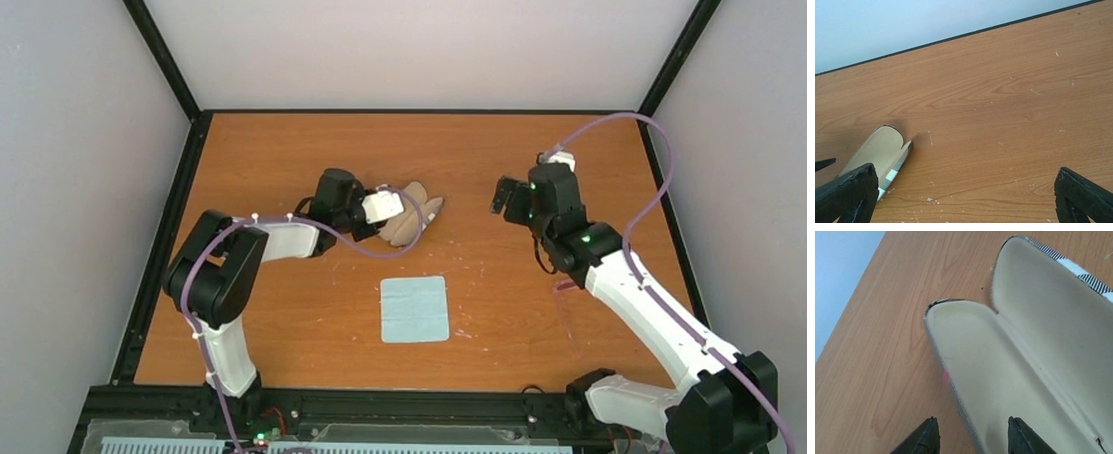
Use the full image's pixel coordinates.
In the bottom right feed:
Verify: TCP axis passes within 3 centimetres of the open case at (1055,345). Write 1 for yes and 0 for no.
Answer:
0
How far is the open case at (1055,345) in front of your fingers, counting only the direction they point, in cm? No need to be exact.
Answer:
5 centimetres
